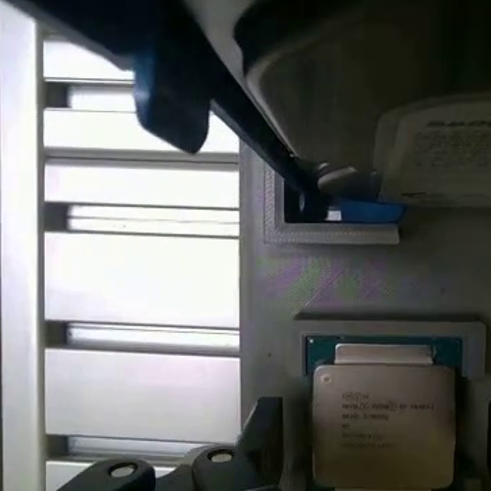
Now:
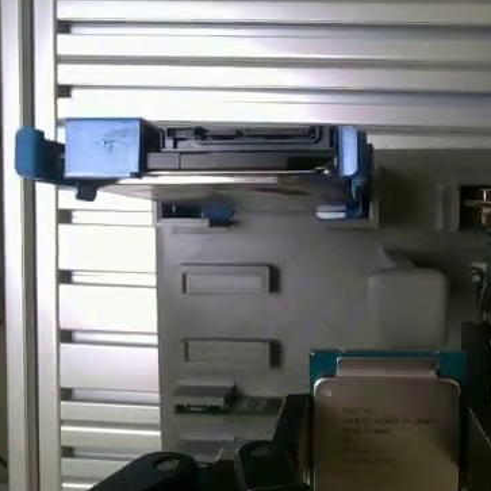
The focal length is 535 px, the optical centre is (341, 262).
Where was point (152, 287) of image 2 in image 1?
[228, 356]
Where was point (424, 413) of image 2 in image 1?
moved
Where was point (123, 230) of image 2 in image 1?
[173, 245]
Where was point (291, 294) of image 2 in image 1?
out of view
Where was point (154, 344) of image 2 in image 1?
hidden
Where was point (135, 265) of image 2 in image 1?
[196, 314]
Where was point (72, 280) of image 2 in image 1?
[70, 340]
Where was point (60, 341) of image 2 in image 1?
[46, 455]
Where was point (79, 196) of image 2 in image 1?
[155, 112]
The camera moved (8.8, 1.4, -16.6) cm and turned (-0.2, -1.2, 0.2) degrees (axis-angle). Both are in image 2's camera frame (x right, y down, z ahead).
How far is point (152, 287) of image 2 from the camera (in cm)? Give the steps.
Match in image 1: (228, 356)
Lens distortion: small
With the camera's turn undone = (228, 356) rotated by (0.2, 1.2, -0.2) degrees = (240, 354)
Shift in x = 240 - 152 = 88 px
Pixels from centre = 240 - 341 = -101 px
Depth = (focal length * move right - pixels from centre * move ahead) / shift = (535 * 8.8 - (-101) * (-16.6)) / 88 = (4708 - 1676.6) / 88 = 3031.4 / 88 = 34.4 cm
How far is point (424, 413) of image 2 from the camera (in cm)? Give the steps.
Match in image 1: it moved, so can't triangulate
Depth ≈ 13.4 cm
